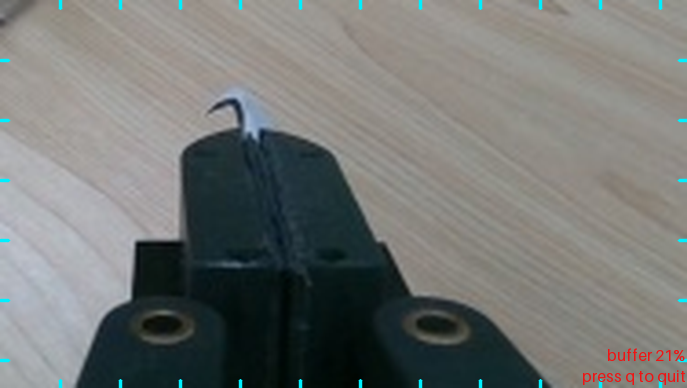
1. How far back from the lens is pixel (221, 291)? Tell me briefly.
3.2 inches or so.
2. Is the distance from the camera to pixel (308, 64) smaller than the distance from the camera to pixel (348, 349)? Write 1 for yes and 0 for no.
0
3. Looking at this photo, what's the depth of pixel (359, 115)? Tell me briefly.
Approximately 9.8 inches.
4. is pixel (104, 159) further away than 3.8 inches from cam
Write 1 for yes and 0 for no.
1
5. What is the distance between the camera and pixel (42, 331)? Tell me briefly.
About 7.9 inches from the camera.
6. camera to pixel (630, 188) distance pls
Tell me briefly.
I'd say 9.9 inches.
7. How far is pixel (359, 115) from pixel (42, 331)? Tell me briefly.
Roughly 4.5 inches.
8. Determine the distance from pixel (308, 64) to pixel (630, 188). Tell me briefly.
approx 4.0 inches
